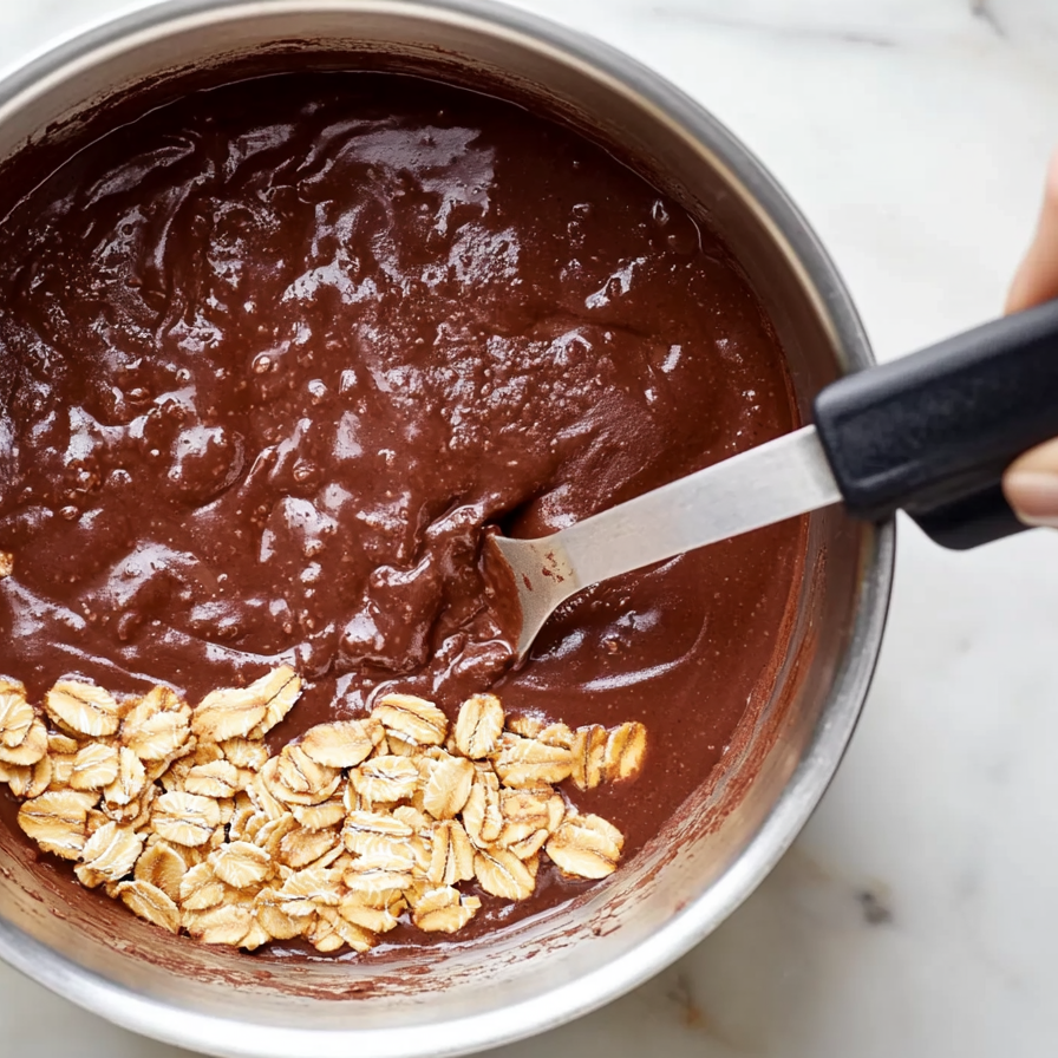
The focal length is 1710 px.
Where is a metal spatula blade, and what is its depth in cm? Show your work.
Position in the image: (668, 522)
Edge pixels: (516, 586), (823, 458)
Span in the image = √((823 - 516)² + (586 - 458)²) = 333 px
Physical span ≈ 5.1 cm
Distance = focal length · physical span / span in the image = 1710 · 5.1 / 333 = 26.2 cm
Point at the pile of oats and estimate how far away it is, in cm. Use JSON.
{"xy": [293, 804], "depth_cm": 30.5}
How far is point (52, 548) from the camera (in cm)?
30.5
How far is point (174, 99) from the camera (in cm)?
30.4
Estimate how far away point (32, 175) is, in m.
0.302
